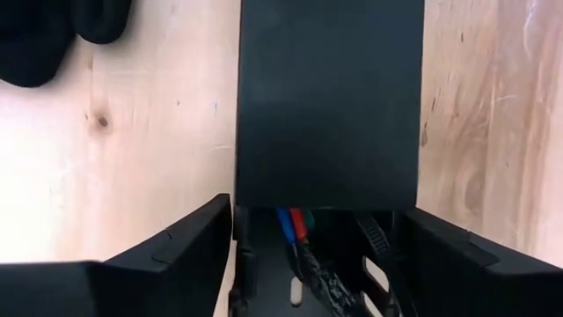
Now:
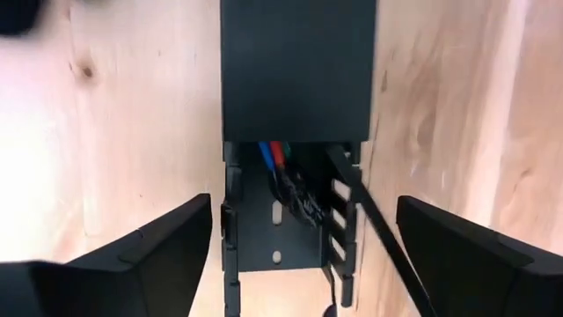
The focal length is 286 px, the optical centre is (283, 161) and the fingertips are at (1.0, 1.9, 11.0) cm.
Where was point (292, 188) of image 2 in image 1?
[316, 268]
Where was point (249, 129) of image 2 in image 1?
[265, 192]
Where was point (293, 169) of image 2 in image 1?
[317, 244]
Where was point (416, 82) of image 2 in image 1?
[460, 136]
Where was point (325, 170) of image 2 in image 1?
[356, 244]
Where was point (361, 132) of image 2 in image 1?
[403, 200]
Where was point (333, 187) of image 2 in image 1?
[365, 267]
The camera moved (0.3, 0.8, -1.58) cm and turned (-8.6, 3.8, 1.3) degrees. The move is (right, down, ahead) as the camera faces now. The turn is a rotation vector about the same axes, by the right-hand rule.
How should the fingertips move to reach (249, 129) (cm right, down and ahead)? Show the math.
Same point in image 1: (265, 192)
Lens distortion: small
Corrected for the turn = (265, 192) rotated by (8.6, -3.8, -1.3) degrees = (246, 150)
Parallax in y = 150 - 129 = 21 px
Pixels from centre = 150 - 161 = -11 px
Depth = (focal length · move down - pixels from centre · move ahead) / parallax = (286 · 0.8 - (-11) · (-1.58)) / 21 = (228.8 - 17.38) / 21 = 211.42 / 21 = 10.1 cm
Right of the camera = (x - centre x) · depth / focal length = (249 - 283) · 10.1 / 286 = -1.2 cm
Down from the camera = (y - centre y) · depth / focal length = (129 - 161) · 10.1 / 286 = -1.1 cm
Offset = (right, down, depth) - fingertips = (-1.2, -1.1, 10.1) - (1.0, 1.9, 11.0) = (-2.2, -3.0, -0.9) cm
Between the fingers? no
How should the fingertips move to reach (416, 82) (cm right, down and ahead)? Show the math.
Same point in image 1: (460, 136)
Lens distortion: small
Corrected for the turn = (460, 136) rotated by (8.6, -3.8, -1.3) degrees = (438, 90)
Parallax in x = 438 - 416 = 22 px
Pixels from centre = 438 - 283 = 155 px
Depth = (focal length · move right - pixels from centre · move ahead) / parallax = (286 · 0.3 - 155 · (-1.58)) / 22 = (85.8 - (-244.9)) / 22 = 330.7 / 22 = 15.0 cm
Right of the camera = (x - centre x) · depth / focal length = (416 - 283) · 15.0 / 286 = 7.0 cm
Down from the camera = (y - centre y) · depth / focal length = (82 - 161) · 15.0 / 286 = -4.1 cm
Offset = (right, down, depth) - fingertips = (7.0, -4.1, 15.0) - (1.0, 1.9, 11.0) = (6.0, -6.0, 4.0) cm
Between the fingers? no
